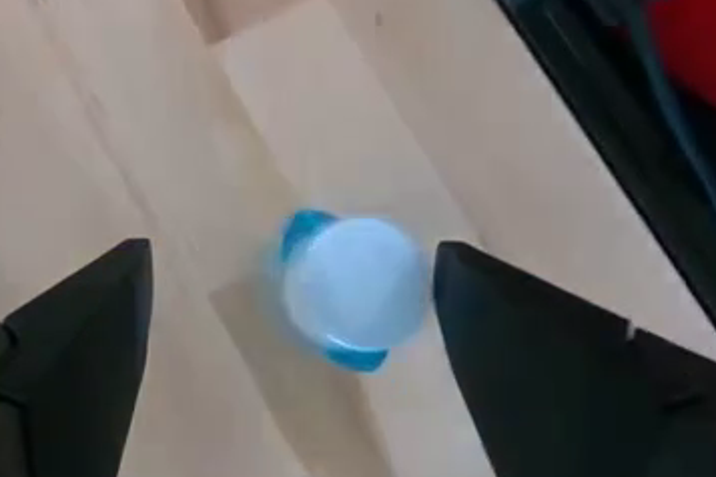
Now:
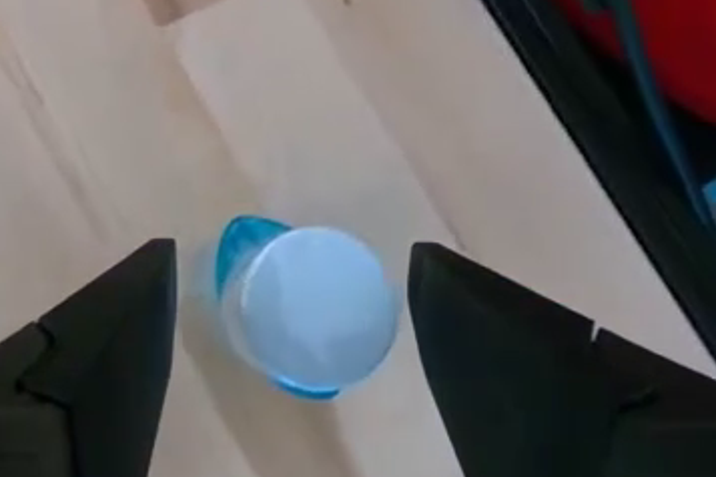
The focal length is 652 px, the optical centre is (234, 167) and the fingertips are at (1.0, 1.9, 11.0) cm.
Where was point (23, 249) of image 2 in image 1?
[85, 240]
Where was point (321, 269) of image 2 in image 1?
[367, 253]
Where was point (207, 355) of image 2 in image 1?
[252, 328]
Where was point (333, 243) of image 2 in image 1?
[377, 232]
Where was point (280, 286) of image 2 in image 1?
[329, 267]
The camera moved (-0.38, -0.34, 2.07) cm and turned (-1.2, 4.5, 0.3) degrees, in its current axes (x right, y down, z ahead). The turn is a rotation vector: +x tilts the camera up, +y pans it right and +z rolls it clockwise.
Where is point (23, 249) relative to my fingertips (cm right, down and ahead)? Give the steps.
Match in image 1: (85, 240)
Lens distortion: small
Corrected for the turn = (85, 240) rotated by (1.2, -4.5, -0.3) degrees = (31, 229)
Parallax in y = 229 - 249 = -20 px
Pixels from centre = 229 - 167 = 62 px
Depth = (focal length * move down - pixels from centre * move ahead) / parallax = (652 * (-0.34) - 62 * 2.07) / (-20) = (-221.68 - 128.34) / (-20) = -350.02 / (-20) = 17.5 cm
Right of the camera = (x - centre x) * depth / focal length = (23 - 234) * 17.5 / 652 = -5.7 cm
Down from the camera = (y - centre y) * depth / focal length = (249 - 167) * 17.5 / 652 = 2.2 cm
Offset = (right, down, depth) - fingertips = (-5.7, 2.2, 17.5) - (1.0, 1.9, 11.0) = (-6.7, 0.3, 6.5) cm
If I closed now, would that point be between the fingertips? no
